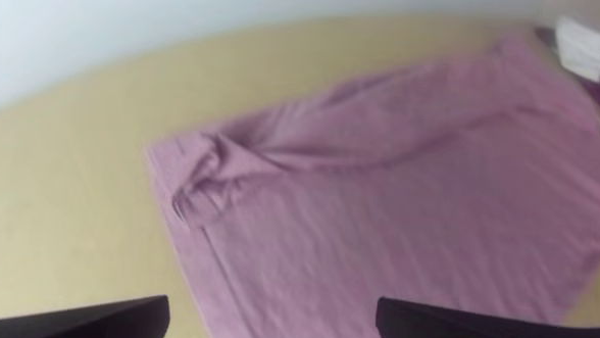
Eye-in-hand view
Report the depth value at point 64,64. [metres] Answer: 0.42 m
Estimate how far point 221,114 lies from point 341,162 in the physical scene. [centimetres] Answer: 12 cm
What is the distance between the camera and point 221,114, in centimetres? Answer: 32 cm
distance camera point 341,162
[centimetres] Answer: 28 cm
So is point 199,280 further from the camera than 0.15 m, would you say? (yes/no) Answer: yes
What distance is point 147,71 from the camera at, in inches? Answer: 15 in
